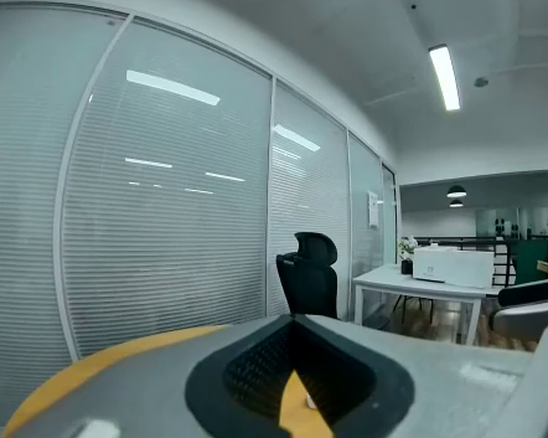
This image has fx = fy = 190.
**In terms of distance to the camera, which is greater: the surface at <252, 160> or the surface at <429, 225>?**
Farther: the surface at <429, 225>

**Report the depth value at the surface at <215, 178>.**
Depth: 97.6 centimeters.

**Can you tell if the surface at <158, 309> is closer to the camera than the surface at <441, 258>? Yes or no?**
Yes.

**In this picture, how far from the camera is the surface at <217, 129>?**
The depth is 99.1 centimeters.

